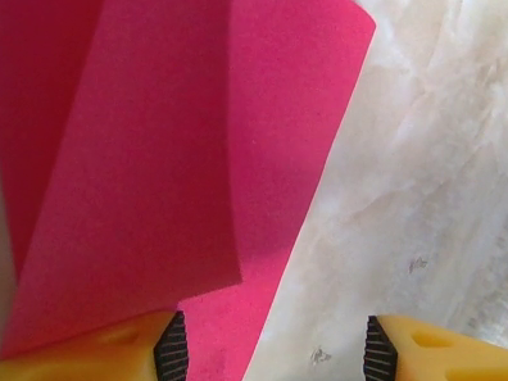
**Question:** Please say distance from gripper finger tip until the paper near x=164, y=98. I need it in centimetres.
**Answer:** 4.9 cm.

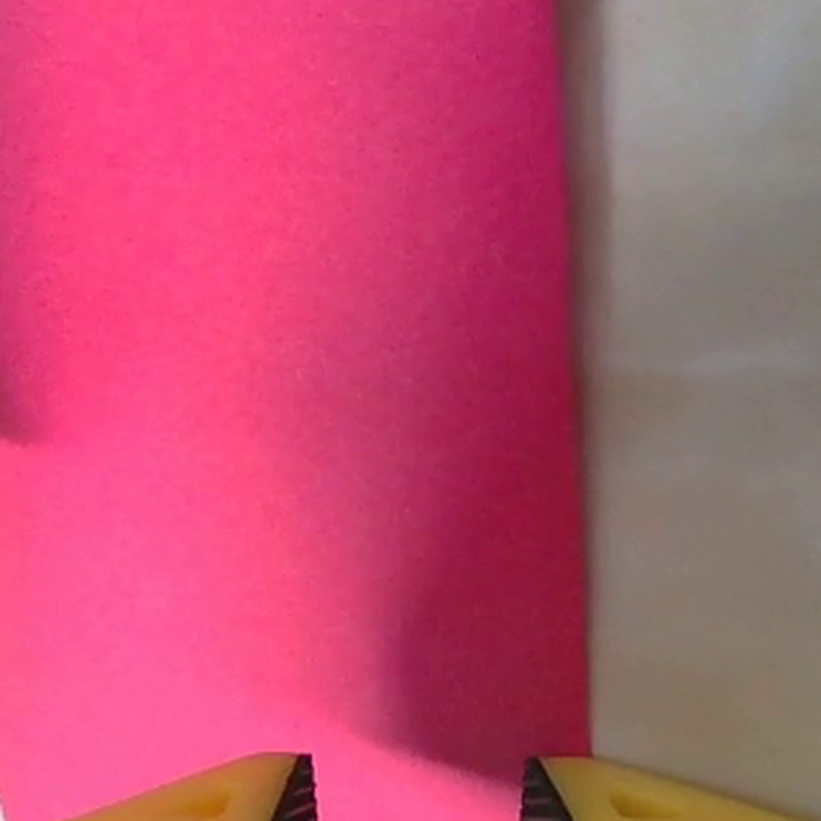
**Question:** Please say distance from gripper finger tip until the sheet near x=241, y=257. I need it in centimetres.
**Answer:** 5.4 cm.

